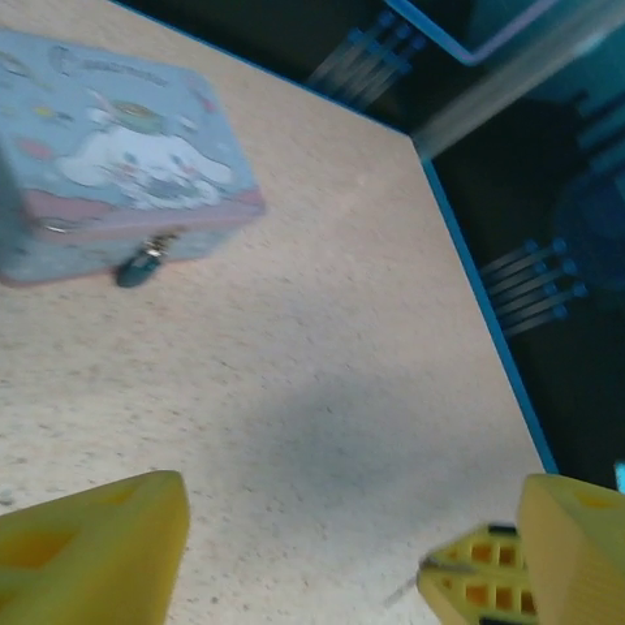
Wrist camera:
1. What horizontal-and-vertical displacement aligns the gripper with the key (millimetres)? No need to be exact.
46 mm right / 337 mm down
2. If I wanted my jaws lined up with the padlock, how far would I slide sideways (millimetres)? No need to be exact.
148 mm left
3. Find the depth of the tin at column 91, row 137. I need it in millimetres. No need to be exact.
About 298 mm
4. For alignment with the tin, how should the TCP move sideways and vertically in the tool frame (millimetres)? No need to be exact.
156 mm left / 30 mm up
